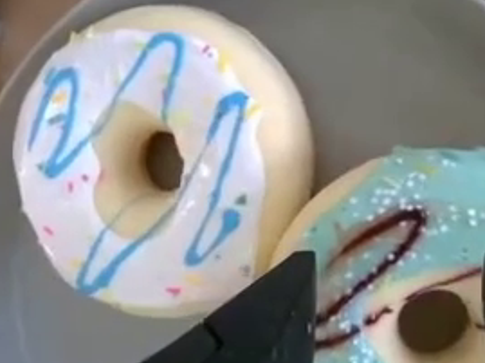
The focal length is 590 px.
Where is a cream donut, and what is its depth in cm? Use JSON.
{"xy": [161, 246], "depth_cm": 14.8}
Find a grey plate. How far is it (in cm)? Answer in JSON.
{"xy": [420, 73], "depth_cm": 14.8}
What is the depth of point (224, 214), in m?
0.145
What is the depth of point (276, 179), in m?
0.144
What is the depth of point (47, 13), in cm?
19.0
